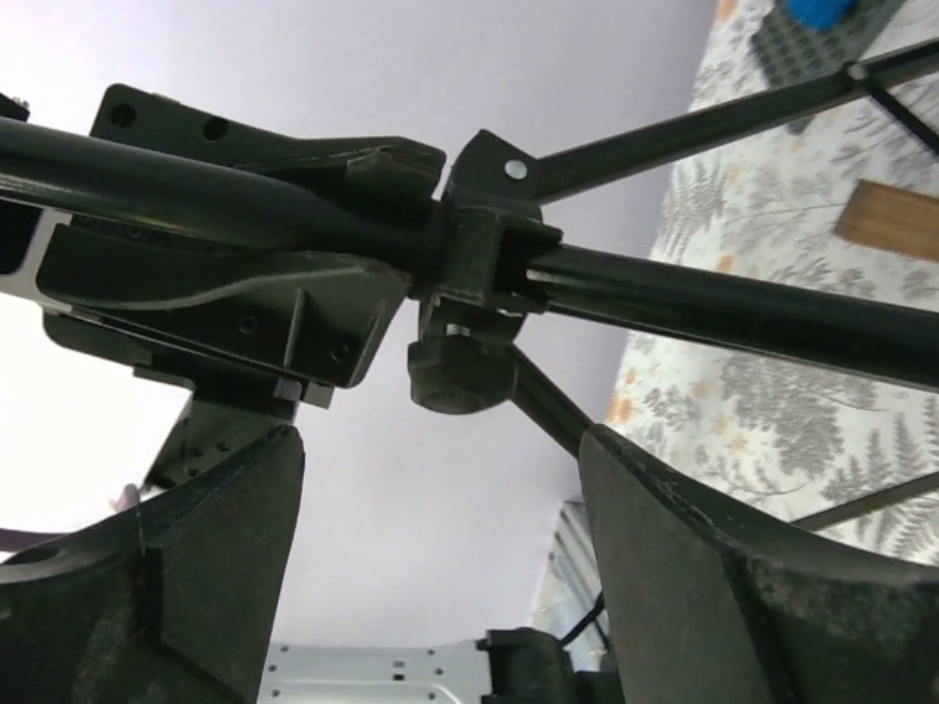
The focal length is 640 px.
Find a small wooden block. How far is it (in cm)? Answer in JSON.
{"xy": [898, 220], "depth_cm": 31.1}
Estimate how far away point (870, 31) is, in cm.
40.1
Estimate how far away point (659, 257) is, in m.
0.659
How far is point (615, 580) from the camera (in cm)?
11.6
